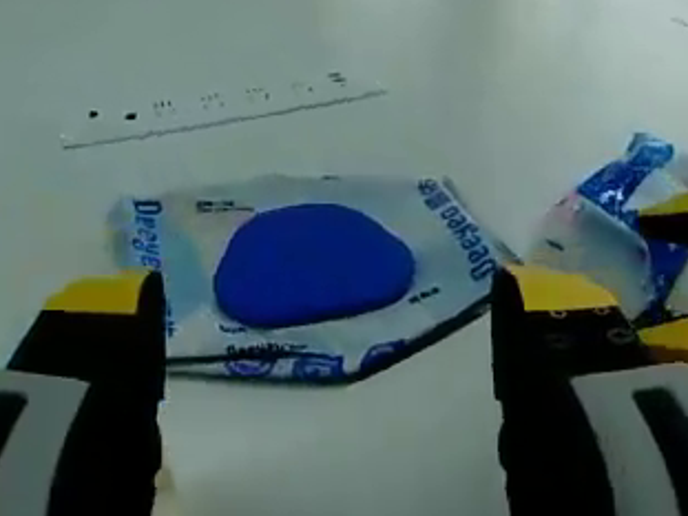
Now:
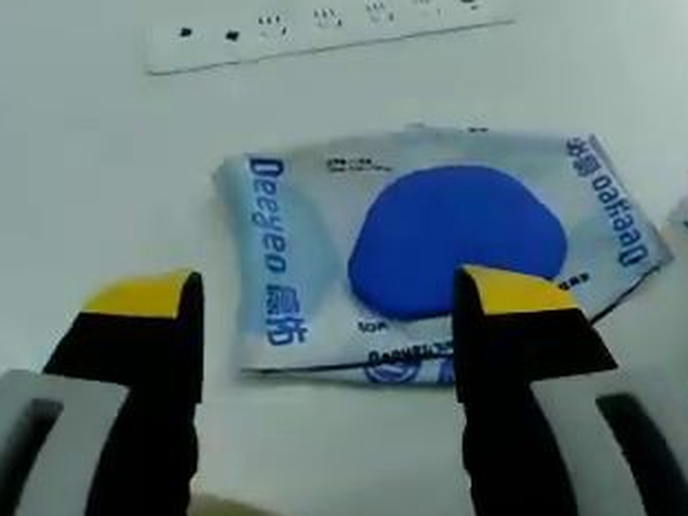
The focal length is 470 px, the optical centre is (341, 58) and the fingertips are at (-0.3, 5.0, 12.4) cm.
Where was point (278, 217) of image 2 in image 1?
[155, 244]
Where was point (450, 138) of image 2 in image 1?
[304, 184]
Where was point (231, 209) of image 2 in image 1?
[115, 239]
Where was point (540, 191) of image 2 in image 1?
[388, 222]
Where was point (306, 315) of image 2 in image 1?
[176, 318]
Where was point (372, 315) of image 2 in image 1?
[232, 321]
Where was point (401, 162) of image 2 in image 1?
[260, 203]
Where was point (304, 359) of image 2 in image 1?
[170, 352]
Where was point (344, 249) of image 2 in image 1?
[209, 269]
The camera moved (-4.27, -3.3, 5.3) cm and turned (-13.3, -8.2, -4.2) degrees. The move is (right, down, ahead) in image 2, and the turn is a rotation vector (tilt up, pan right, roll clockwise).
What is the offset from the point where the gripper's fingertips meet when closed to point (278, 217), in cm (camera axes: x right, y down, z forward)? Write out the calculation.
In image 1: (155, 244)
Lens distortion: too large to triangulate
Depth by eye ≈ 19.9 cm
Right of the camera ≈ -2.8 cm
Down from the camera ≈ 7.0 cm
From the fingertips = (right, down, depth) - fingertips = (-2.8, 7.0, 19.9) - (-0.3, 5.0, 12.4) = (-2.5, 2.0, 7.5) cm
Would the fingertips close on that exact spot? no
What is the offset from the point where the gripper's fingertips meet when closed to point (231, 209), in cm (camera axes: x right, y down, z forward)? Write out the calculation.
In image 1: (115, 239)
Lens distortion: too large to triangulate
Depth by eye ≈ 21.1 cm
Right of the camera ≈ -5.2 cm
Down from the camera ≈ 7.2 cm
From the fingertips = (right, down, depth) - fingertips = (-5.2, 7.2, 21.1) - (-0.3, 5.0, 12.4) = (-4.9, 2.2, 8.7) cm
Would the fingertips close on that exact spot? no
